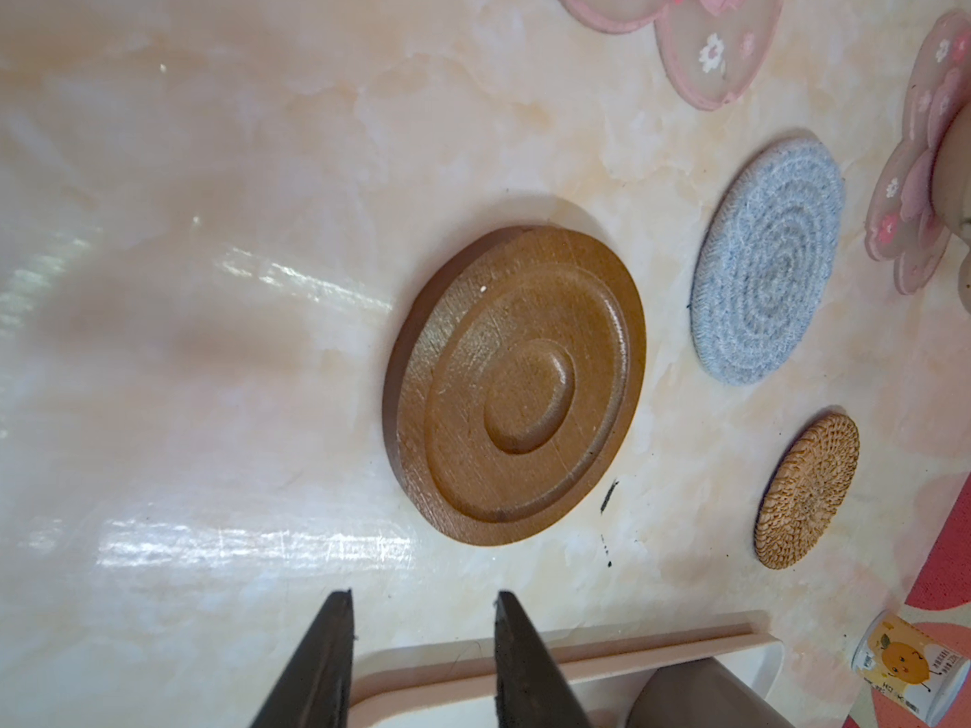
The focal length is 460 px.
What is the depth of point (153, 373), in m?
0.12
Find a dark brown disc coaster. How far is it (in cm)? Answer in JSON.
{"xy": [515, 388], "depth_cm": 16.2}
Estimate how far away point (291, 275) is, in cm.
12.4
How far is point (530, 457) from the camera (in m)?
0.17
